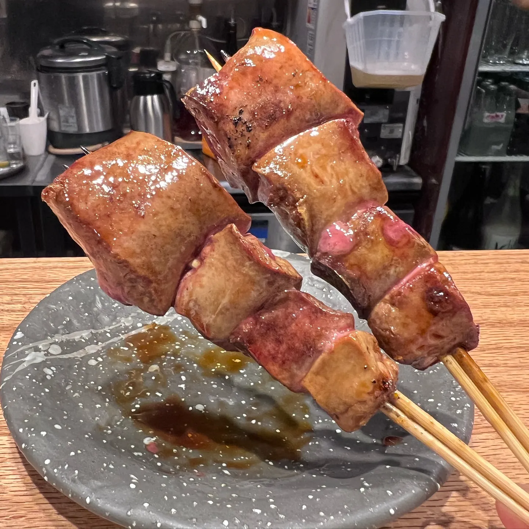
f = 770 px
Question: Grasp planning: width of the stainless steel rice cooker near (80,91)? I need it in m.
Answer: Around 0.360 meters across.

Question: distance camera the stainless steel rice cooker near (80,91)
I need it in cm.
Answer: Around 253.8 centimeters.

